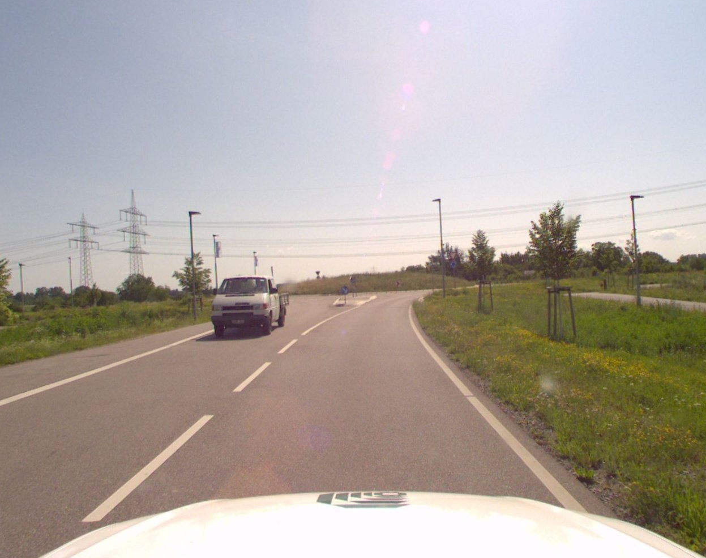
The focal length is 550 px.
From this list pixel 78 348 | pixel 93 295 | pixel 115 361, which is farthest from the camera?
pixel 93 295

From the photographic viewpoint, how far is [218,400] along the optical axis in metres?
7.43

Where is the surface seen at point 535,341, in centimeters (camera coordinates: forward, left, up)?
(1162, -388, -130)

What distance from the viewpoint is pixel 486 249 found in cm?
3081

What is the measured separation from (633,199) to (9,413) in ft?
84.3

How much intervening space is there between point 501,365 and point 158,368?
254 inches

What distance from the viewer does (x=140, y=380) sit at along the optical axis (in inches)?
370

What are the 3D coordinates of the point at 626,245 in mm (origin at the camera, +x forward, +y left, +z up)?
(41463, -20705, 2489)

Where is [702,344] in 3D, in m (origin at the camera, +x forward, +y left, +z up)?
(13.88, -8.89, -1.63)

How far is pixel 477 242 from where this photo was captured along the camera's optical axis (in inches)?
1219

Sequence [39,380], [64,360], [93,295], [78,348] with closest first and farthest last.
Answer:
[39,380], [64,360], [78,348], [93,295]

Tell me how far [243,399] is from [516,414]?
11.6 feet

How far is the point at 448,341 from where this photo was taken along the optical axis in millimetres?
13191

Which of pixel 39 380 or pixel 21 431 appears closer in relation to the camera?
pixel 21 431

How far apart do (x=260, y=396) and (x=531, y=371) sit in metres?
3.93

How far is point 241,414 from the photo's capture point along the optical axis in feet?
21.3

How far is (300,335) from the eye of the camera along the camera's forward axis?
1673 centimetres

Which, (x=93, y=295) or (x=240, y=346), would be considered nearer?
(x=240, y=346)

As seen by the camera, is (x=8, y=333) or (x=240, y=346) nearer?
(x=240, y=346)

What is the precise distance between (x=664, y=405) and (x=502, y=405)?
1.79m

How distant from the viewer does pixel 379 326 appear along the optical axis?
1929 centimetres

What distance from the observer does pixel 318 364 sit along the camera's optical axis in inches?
413

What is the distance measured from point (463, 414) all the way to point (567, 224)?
36.5 feet
